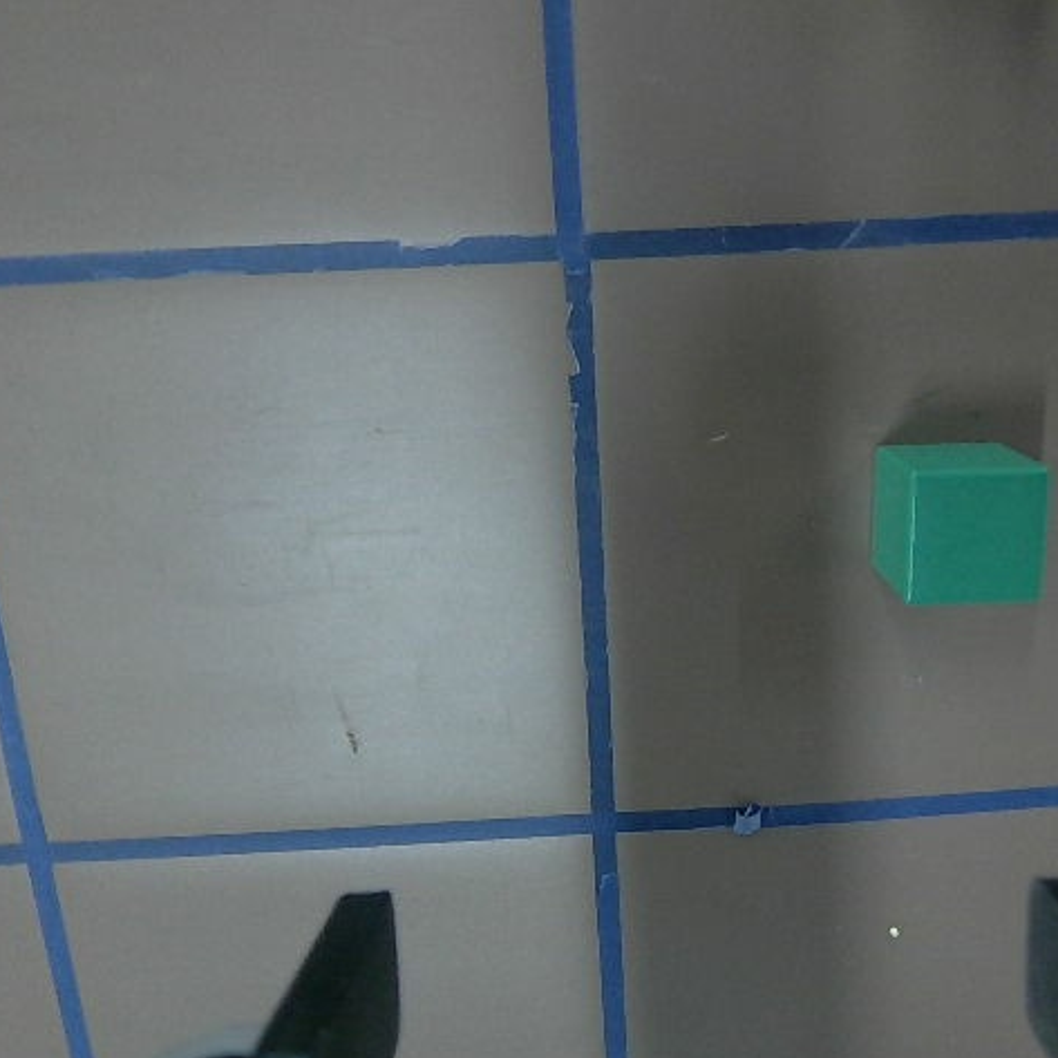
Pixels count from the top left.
the green block width, estimated: 0.06 metres
